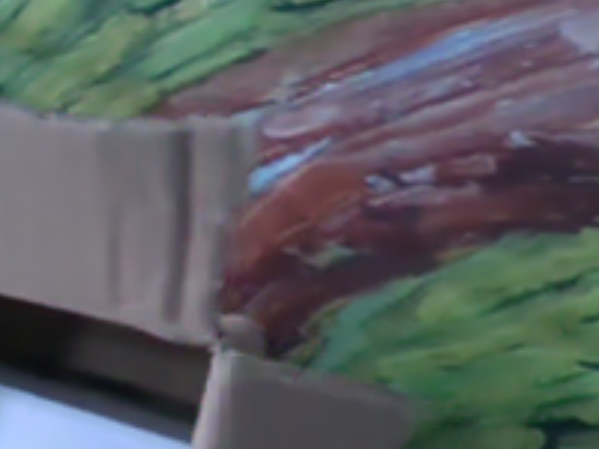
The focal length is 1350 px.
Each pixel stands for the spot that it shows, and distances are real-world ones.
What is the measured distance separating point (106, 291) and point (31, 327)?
5.48 inches

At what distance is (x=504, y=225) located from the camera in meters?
0.391

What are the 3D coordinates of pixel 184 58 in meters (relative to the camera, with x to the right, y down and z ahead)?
(-0.034, -0.049, 0.397)

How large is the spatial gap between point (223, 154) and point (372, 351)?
171 millimetres

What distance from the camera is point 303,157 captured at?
0.394 metres

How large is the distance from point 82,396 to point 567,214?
149mm

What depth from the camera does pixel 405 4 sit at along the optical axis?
0.395m

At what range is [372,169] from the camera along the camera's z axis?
39.3 cm

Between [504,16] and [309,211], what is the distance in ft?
0.260

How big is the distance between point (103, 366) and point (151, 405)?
0.035 meters

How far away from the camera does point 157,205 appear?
237mm

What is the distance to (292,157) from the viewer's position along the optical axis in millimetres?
394

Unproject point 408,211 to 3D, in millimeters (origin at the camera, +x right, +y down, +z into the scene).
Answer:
(32, -4, 392)

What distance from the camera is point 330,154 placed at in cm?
39.3

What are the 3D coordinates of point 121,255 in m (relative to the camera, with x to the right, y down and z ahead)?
(-0.033, 0.006, 0.246)

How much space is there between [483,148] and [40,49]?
0.436 feet

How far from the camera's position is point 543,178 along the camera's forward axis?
15.40 inches

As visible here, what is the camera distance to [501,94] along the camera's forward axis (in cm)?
39.3
